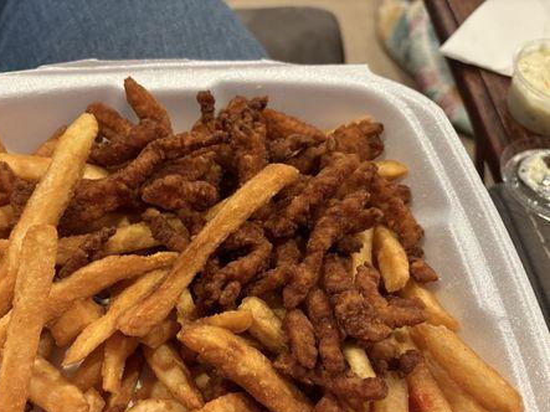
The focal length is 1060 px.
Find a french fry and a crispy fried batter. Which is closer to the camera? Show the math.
French fry: pixel (20, 341), depth ≈ 39.0 cm
Crispy fried batter: pixel (180, 194), depth ≈ 43.9 cm
Compare the depths: 39.0 < 43.9
Closer to the camera: french fry
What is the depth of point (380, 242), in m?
0.46
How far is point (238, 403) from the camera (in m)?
0.40
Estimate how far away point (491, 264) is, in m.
0.47
